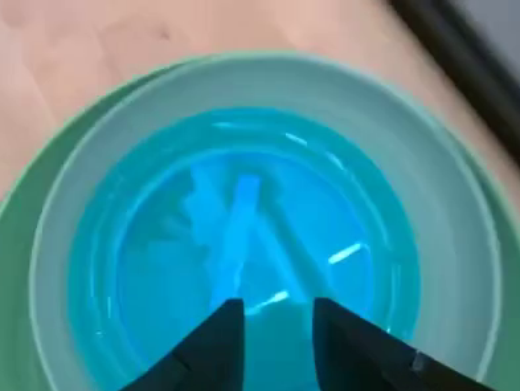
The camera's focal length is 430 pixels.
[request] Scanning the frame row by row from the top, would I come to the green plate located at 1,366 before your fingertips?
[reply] No.
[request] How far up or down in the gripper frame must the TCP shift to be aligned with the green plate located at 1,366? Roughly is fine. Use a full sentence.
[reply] In the gripper's frame, the vertical correction needed to align with the green plate located at 1,366 is 6 centimeters down.
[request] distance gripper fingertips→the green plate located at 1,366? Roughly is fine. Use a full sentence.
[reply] The Euclidean distance from the gripper fingertips to the green plate located at 1,366 is 15 centimeters.
